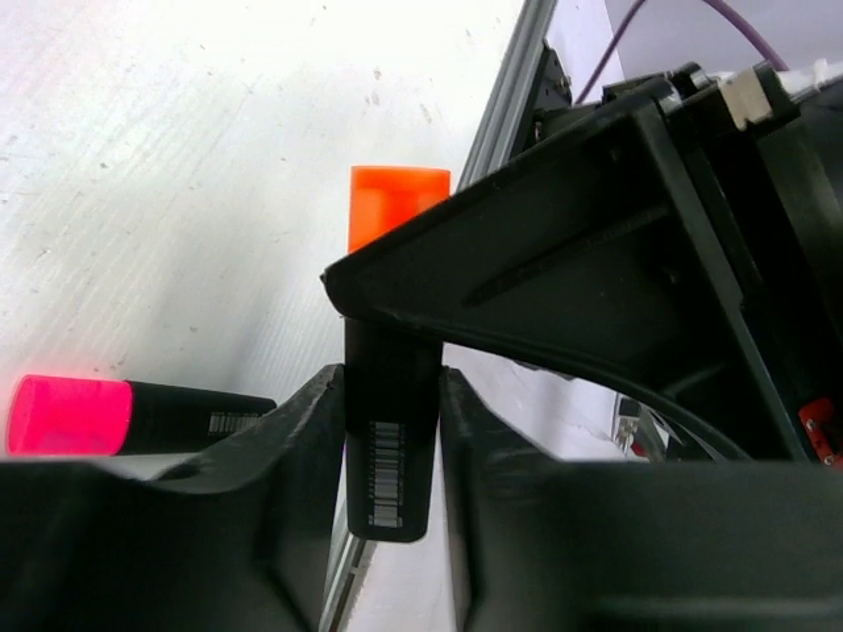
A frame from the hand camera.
**Question:** If you average the pixel positions of the pink highlighter @ <59, 415> and the orange-capped highlighter @ <393, 368>, is the result to the left or right of the orange-capped highlighter @ <393, 368>?
**Answer:** Left.

**Question:** In a mirrored copy of the camera image, which side of the orange-capped highlighter @ <393, 368> would the pink highlighter @ <59, 415> appear on: left or right?
**Answer:** Right.

